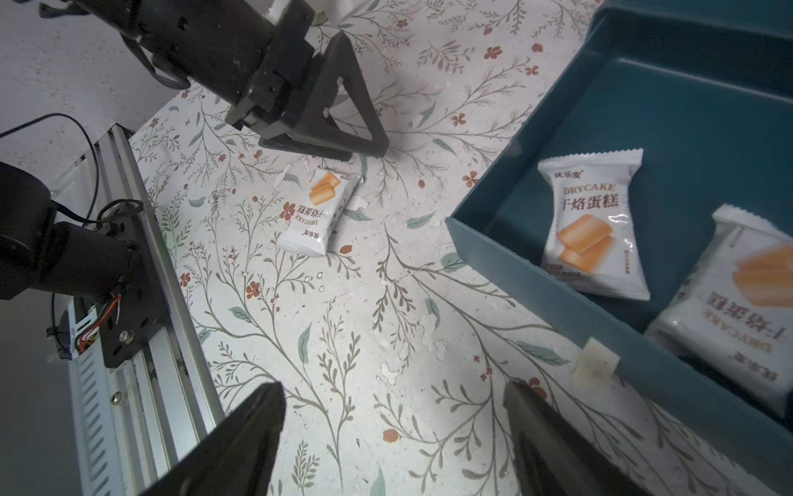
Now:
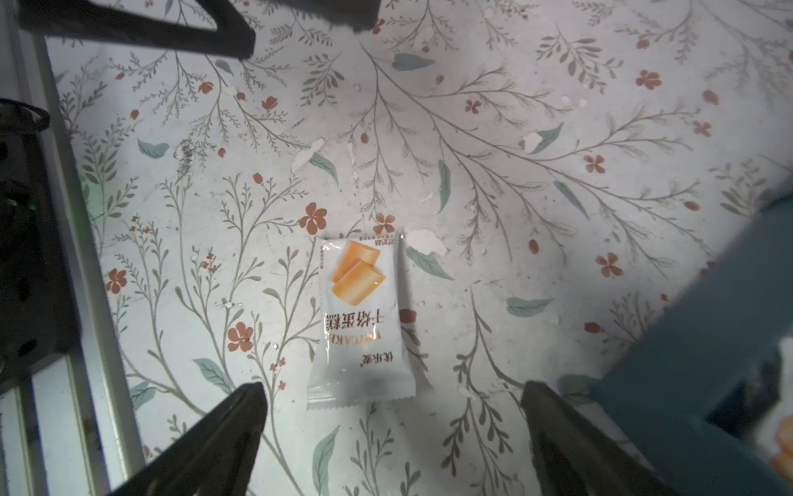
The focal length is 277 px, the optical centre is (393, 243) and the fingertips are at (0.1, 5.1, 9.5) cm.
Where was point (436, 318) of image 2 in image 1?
[364, 245]
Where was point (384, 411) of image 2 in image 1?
[337, 306]
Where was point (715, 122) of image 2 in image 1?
[541, 63]
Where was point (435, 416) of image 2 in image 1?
[366, 301]
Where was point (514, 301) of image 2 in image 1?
[410, 220]
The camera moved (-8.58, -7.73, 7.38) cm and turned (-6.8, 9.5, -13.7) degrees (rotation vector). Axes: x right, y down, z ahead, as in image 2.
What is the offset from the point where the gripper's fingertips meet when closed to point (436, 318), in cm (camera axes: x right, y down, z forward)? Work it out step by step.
Match in image 1: (364, 245)
Lens distortion: small
With the camera's turn undone = (364, 245) rotated by (6.8, -9.5, 13.7) degrees = (321, 199)
Disparity in y = 199 - 318 = -119 px
Pixels from centre = 199 - 243 = -44 px
Depth = (focal length * move down - pixels from centre * move ahead) / disparity = (277 * (-7.73) - (-44) * 7.38) / (-119) = (-2141.21 - (-324.72)) / (-119) = -1816.49 / (-119) = 15.3 cm
Right of the camera ~ 2.4 cm
Down from the camera ~ 3.8 cm
From the fingertips = (right, down, depth) - fingertips = (2.4, 3.8, 15.3) - (0.1, 5.1, 9.5) = (2.3, -1.3, 5.8) cm
Between the fingers? no
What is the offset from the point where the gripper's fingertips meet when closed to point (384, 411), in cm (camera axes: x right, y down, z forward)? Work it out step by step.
Match in image 1: (337, 306)
Lens distortion: small
With the camera's turn undone = (337, 306) rotated by (6.8, -9.5, 13.7) degrees = (279, 254)
Disparity in y = 254 - 411 = -157 px
Pixels from centre = 254 - 243 = 11 px
Depth = (focal length * move down - pixels from centre * move ahead) / disparity = (277 * (-7.73) - 11 * 7.38) / (-157) = (-2141.21 - 81.18) / (-157) = -2222.39 / (-157) = 14.2 cm
Right of the camera ~ -0.4 cm
Down from the camera ~ 8.1 cm
From the fingertips = (right, down, depth) - fingertips = (-0.4, 8.1, 14.2) - (0.1, 5.1, 9.5) = (-0.5, 3.0, 4.7) cm
Between the fingers? no
